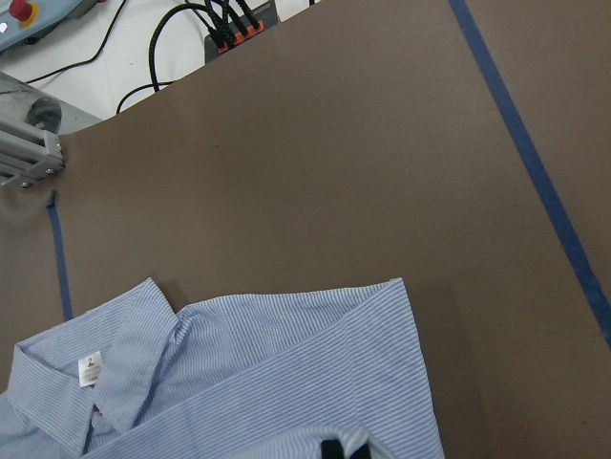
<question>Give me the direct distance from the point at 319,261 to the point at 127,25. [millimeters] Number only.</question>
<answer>468</answer>
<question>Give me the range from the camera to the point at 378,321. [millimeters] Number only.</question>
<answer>292</answer>
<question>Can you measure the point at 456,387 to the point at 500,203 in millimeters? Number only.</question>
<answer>121</answer>
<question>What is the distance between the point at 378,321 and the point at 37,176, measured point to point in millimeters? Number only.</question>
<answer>354</answer>
